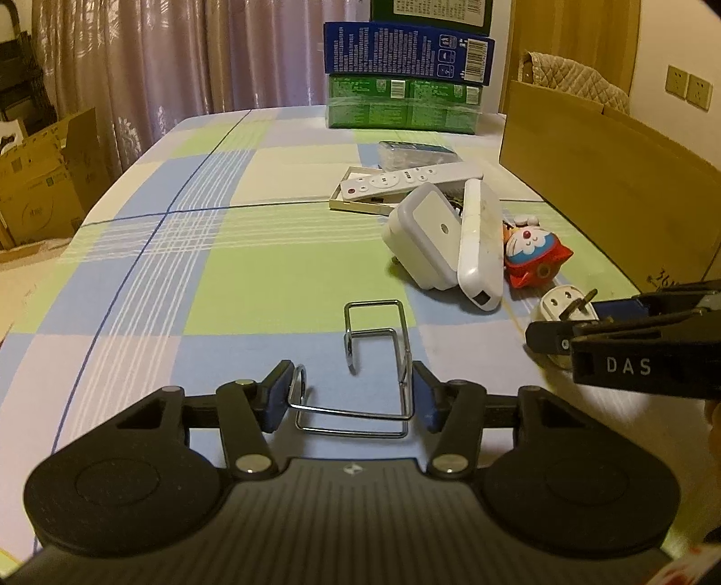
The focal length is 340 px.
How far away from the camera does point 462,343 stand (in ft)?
0.634

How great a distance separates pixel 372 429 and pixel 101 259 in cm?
28.3

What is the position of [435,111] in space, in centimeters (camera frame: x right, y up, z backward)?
(13.8, 29.3, -50.0)

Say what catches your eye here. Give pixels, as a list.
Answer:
- chrome wire hook [353,413]

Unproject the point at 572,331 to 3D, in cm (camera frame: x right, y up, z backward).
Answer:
(11.0, -2.3, -14.1)

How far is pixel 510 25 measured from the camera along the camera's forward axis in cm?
55.1

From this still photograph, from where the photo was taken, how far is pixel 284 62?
1202mm

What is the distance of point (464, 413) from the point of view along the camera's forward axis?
8.2cm

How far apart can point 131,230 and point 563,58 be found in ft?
3.136

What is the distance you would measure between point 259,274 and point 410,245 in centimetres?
11.1

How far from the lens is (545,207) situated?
342mm

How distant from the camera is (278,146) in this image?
1.478 ft

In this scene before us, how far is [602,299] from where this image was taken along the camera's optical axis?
0.737ft

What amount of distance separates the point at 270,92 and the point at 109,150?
887 mm

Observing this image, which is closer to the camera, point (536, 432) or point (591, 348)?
point (536, 432)

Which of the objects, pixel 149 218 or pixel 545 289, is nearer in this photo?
pixel 545 289

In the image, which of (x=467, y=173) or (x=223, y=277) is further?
(x=467, y=173)

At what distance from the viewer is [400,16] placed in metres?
0.390
